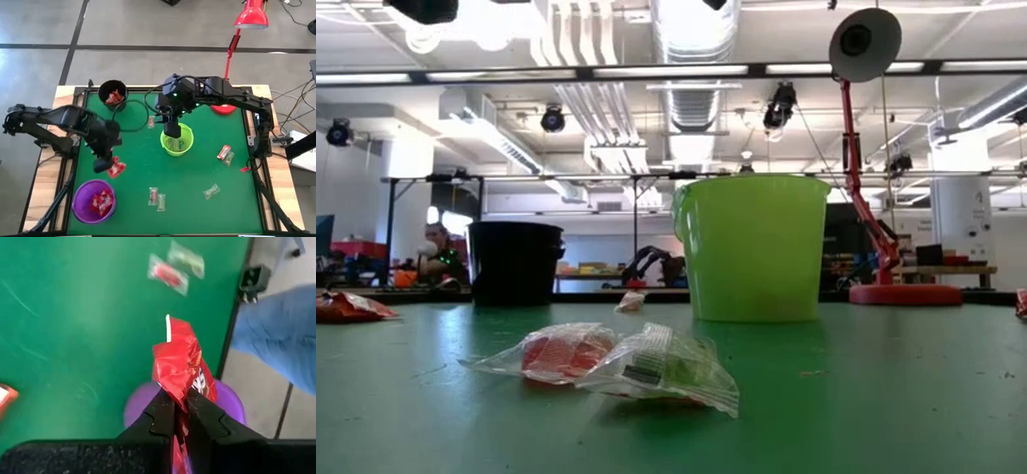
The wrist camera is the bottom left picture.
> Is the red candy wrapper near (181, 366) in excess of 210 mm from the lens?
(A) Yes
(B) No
B
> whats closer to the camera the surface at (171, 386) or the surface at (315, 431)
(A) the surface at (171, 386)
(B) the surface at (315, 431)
A
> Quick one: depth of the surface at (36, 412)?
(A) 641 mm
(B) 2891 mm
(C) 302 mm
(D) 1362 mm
C
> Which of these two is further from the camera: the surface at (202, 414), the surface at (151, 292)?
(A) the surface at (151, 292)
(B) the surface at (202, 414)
A
